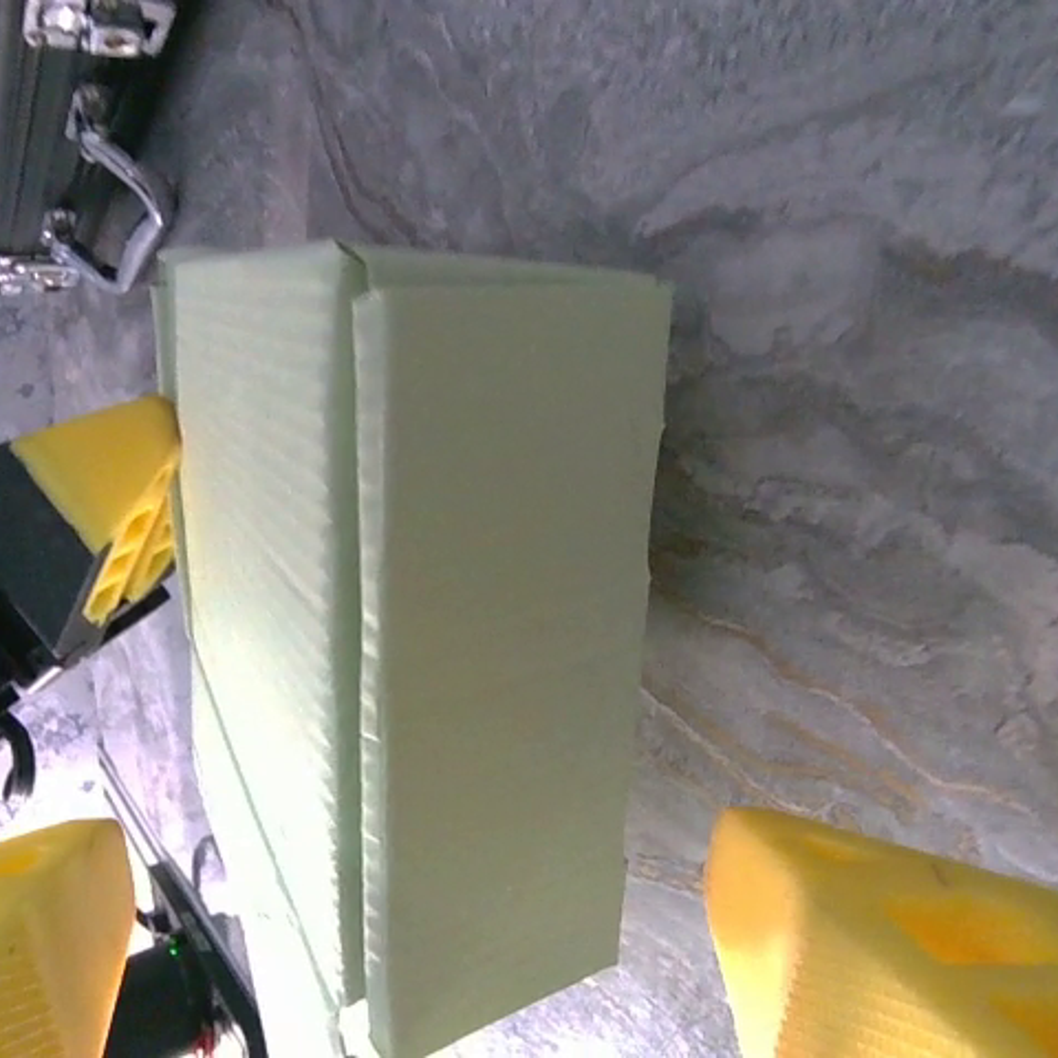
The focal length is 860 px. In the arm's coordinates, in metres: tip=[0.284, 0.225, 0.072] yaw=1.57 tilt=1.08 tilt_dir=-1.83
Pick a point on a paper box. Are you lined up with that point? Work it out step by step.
Paper box: at (452, 620)
Going straight down, the gripper lands at: (778, 731)
Offset right in the image ≈ -0.007 m
Offset up in the image ≈ 0.023 m
Image right, in the arm's axes = (cos(yaw), sin(yaw)) = (cos(1.57), sin(1.57)) = (0.001, 1.000)
Image up, in the arm's axes = (-sin(yaw), cos(yaw)) = (-1.000, 0.001)
Move = offset right × image right + offset up × image up = -0.007 × (0.001, 1.000) + 0.023 × (-1.000, 0.001) = (-0.023, -0.007) m
Goal = tip + move = (0.284, 0.225) + (-0.023, -0.007) = (0.261, 0.218) m
Length of the move = √((-0.023)² + (-0.007)²) = 0.024 m
Lined up (within 0.02 m)? 0.024 ≥ 0.02, so no
